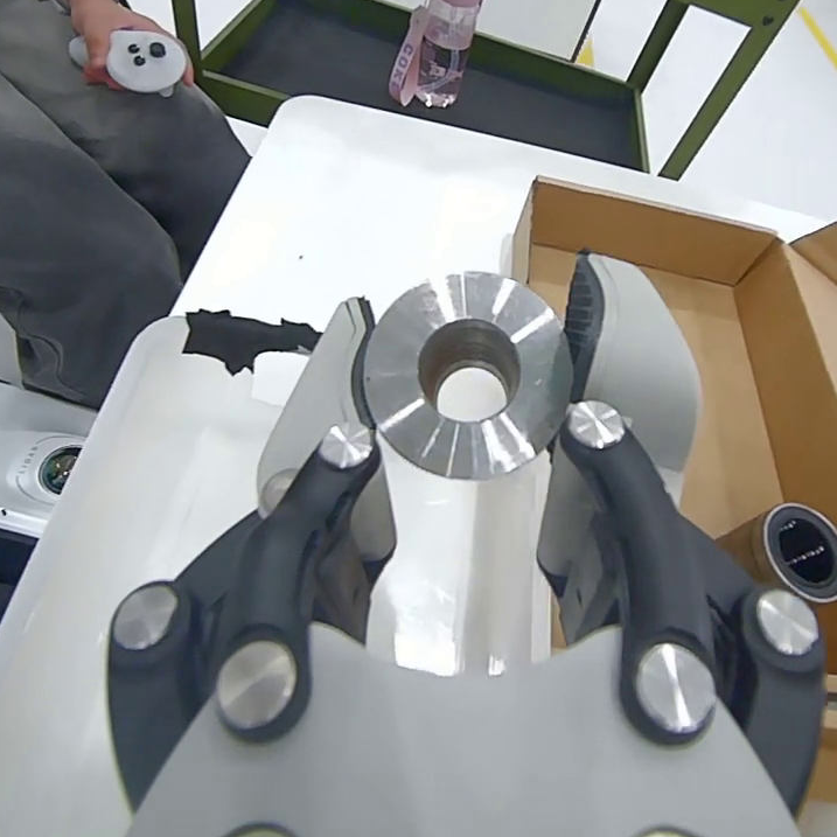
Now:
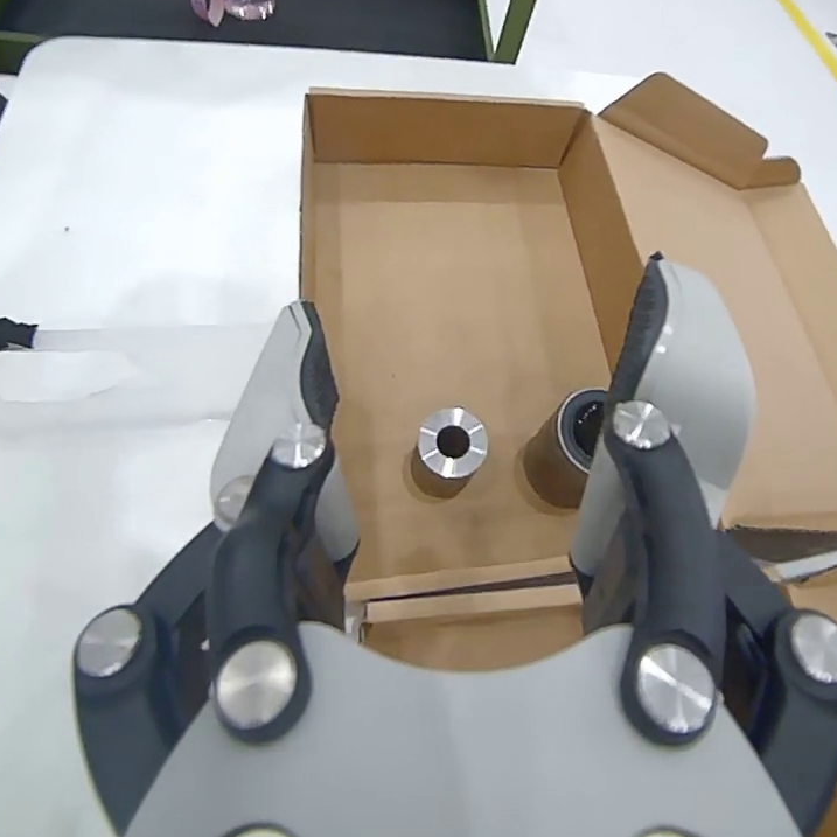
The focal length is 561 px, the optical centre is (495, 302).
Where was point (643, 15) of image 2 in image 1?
[765, 155]
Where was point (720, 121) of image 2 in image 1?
out of view
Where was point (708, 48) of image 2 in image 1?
[825, 195]
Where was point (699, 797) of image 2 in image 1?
on the gripper
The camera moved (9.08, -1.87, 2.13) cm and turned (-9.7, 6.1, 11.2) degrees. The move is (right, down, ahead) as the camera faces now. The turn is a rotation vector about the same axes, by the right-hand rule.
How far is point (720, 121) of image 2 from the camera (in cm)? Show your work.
In image 1: out of view, so can't triangulate
Depth ≈ 46.5 cm
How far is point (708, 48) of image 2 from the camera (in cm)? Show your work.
In image 1: (825, 195)
Lens distortion: too large to triangulate
Depth ≈ 179.9 cm
